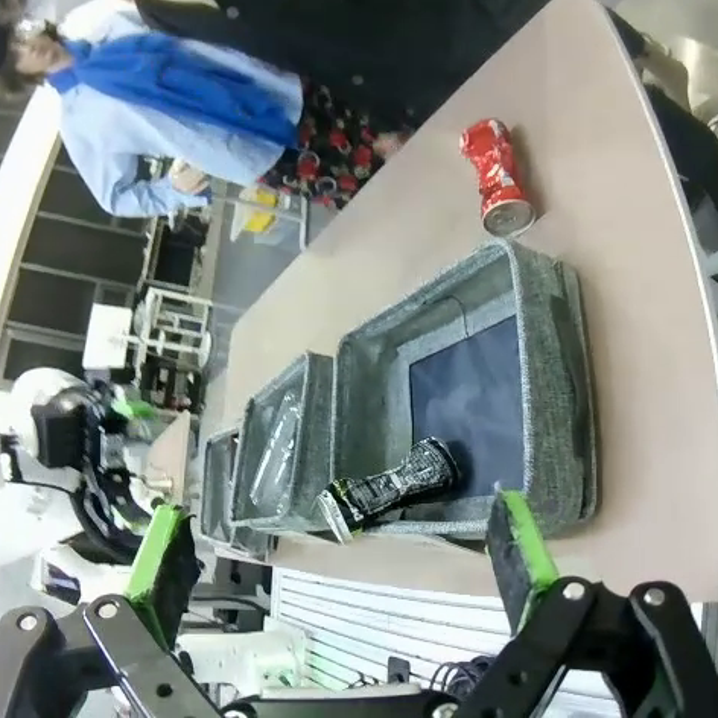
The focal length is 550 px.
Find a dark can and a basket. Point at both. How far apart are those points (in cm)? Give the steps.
Dark can: at (393, 481), depth ≈ 49.7 cm
Basket: at (552, 382), depth ≈ 37.6 cm
Offset across the image ≈ 13.9 cm
Depth offset = 49.7 − 37.6 = 12.1 cm
Total distance = √(offset across the image² + depth offset²) = √(13.9² + 12.1²) = 18.4 cm
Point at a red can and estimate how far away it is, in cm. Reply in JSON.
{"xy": [495, 174], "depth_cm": 49.5}
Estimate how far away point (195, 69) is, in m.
1.20
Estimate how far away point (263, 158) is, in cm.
130.2
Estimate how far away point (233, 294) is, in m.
4.87
